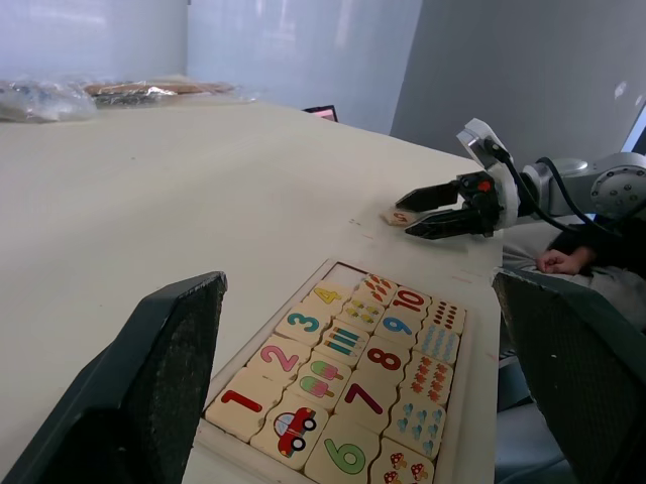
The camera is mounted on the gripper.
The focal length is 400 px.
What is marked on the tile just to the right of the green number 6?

It has red mushrooms with pale spots printed on it.

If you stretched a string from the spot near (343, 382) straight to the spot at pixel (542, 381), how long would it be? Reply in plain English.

Estimated: 16.0 centimeters.

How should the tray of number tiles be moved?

Keep it level so tiles stay in.

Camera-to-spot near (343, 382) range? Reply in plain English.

Approximately 22.9 centimeters.

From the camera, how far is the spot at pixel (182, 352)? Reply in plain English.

Close to 7.2 centimeters.

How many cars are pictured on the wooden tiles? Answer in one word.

One

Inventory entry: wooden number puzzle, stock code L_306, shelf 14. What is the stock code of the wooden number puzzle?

The stock code of the wooden number puzzle is L_306.

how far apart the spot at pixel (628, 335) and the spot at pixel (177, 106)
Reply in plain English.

My estimate is 78.9 centimeters.

